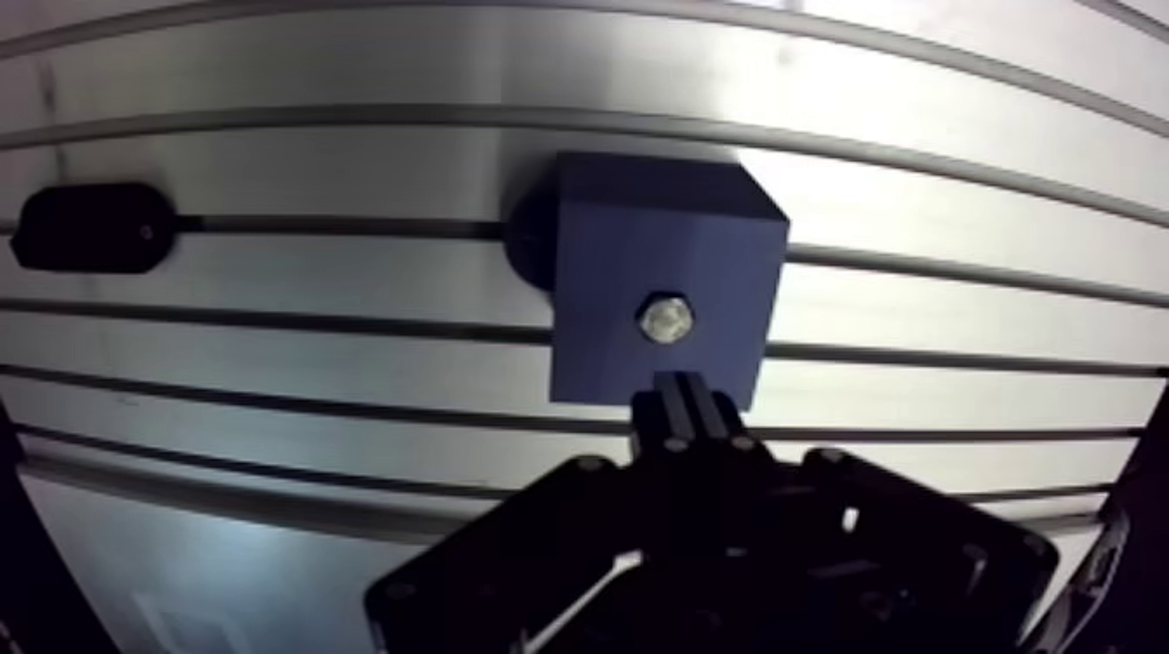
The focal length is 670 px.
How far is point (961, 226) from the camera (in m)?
0.271
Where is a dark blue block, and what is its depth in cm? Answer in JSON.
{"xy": [672, 223], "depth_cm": 20.4}
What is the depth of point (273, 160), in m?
0.267
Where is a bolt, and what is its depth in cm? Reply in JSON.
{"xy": [663, 317], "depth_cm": 21.8}
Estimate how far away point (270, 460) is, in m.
0.350
